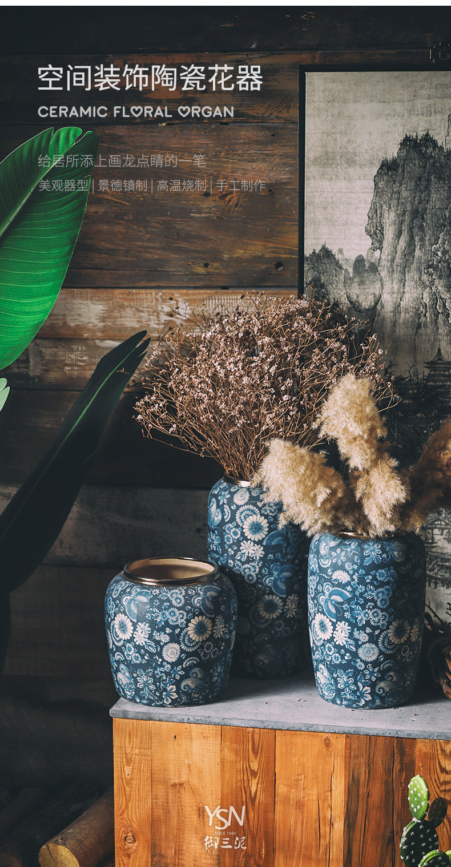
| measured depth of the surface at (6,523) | 1.67 meters |
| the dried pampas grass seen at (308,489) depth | 1.43 meters |
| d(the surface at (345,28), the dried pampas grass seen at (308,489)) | 0.85 meters |
